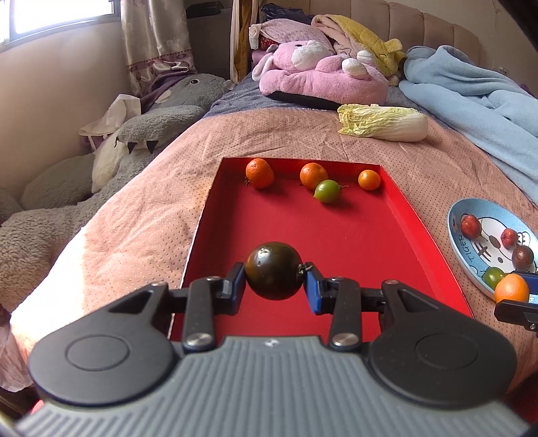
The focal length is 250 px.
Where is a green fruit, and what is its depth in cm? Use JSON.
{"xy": [326, 191], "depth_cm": 30.4}
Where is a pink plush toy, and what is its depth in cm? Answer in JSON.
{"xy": [319, 79], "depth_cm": 56.5}
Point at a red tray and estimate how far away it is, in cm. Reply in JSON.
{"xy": [352, 242], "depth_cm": 26.6}
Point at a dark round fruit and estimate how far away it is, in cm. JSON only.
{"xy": [274, 270], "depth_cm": 12.9}
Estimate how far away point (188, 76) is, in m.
1.196
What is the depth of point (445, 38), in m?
1.309
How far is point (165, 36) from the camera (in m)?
1.089
